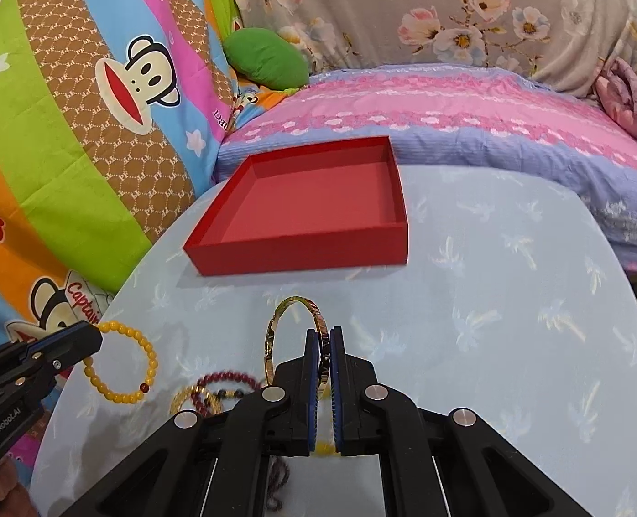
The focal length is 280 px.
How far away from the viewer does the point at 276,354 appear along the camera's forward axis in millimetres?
231

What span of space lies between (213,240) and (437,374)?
0.996ft

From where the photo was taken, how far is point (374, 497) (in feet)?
0.433

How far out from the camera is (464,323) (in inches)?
8.27

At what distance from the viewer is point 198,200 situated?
1.629 ft

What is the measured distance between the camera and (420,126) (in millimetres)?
455

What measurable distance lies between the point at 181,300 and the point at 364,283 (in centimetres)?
21.1

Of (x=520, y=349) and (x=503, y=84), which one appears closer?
(x=520, y=349)

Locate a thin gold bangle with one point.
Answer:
(278, 332)

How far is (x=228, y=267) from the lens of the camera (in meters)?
0.306

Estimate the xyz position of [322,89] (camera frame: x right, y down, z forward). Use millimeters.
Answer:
(12, -580, 844)

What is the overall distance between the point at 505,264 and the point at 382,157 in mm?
270

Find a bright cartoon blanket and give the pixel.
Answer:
(58, 145)

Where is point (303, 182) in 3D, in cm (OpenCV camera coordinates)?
(-2.4, -12.2, 44.0)

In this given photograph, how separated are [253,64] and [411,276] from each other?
2.926 feet

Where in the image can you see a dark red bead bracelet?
[227, 376]

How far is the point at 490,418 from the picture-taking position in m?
0.148

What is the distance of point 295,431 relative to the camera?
65 millimetres

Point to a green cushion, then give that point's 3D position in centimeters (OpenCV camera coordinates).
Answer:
(264, 58), at (-18.7, -68.3, 77.6)

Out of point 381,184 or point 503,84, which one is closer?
point 381,184

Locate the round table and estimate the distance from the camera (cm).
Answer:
(506, 309), 20.6 cm

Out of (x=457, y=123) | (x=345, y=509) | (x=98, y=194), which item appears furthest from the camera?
(x=457, y=123)
